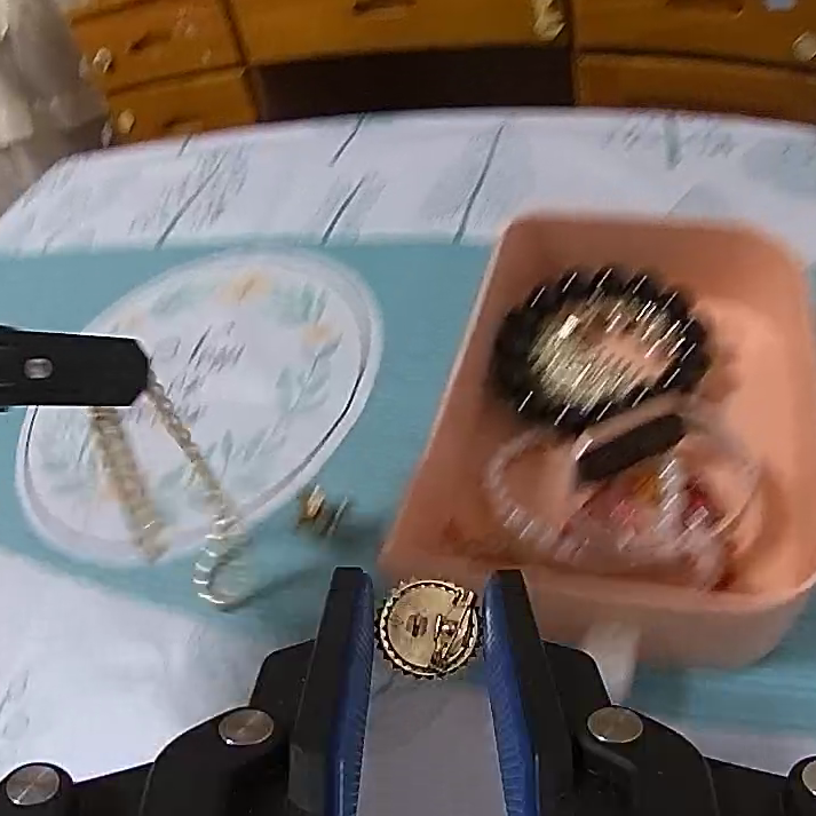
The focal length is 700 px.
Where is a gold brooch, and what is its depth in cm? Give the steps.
Position in the image: (427, 625)
Opposite edges: (428, 580), (428, 678)
Apparent span = 678 - 580 = 98 px
True span ≈ 1.7 cm
Depth = focal length × true span / apparent span = 700 × 1.7 / 98 = 12.1 cm
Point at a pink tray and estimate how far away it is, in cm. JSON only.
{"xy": [745, 284], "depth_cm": 28.4}
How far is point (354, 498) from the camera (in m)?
0.274
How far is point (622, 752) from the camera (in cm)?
7.2
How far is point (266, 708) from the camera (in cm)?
8.3
